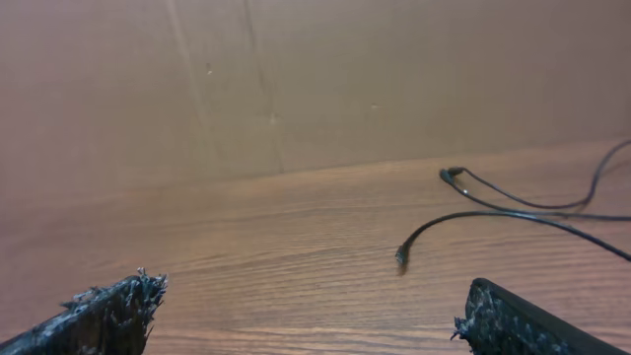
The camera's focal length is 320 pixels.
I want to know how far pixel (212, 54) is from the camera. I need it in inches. 22.8 inches.
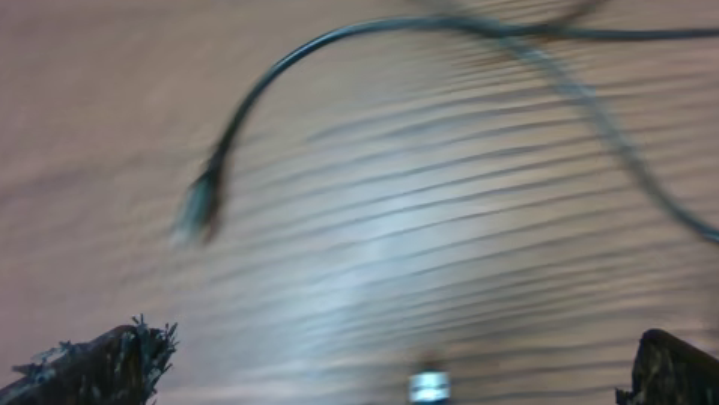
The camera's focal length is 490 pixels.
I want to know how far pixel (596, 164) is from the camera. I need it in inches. 9.4 inches.
